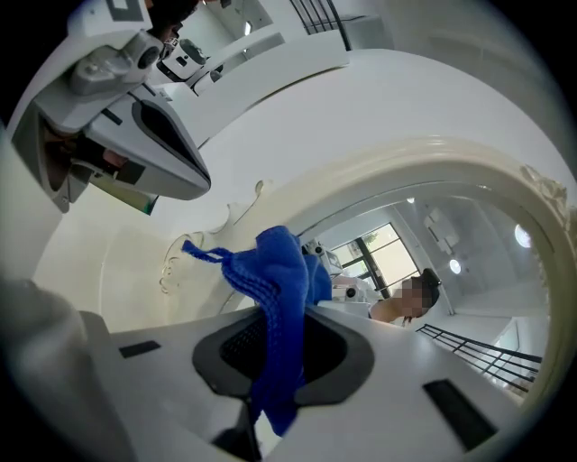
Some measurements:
**Question:** Pixel (166, 291) and the cloth @ (276, 297): which is further from the camera?
**Answer:** pixel (166, 291)

**Question:** How far does the camera sit from pixel (361, 151)?
**Answer:** about 128 mm

**Question:** Give me the range from the camera to pixel (174, 265).
**Answer:** about 205 mm

**Question:** pixel (219, 299) or pixel (272, 301) nearer to camera
**Answer:** pixel (272, 301)

**Question:** What depth would a depth sensor at the camera report for pixel (352, 117)?
**Answer:** about 159 mm

**Question:** For this image, determine the depth of pixel (258, 207).
**Answer:** about 156 mm

**Question:** How far apart, point to point, are the cloth @ (276, 297) and pixel (272, 301)?
**Answer:** about 4 mm

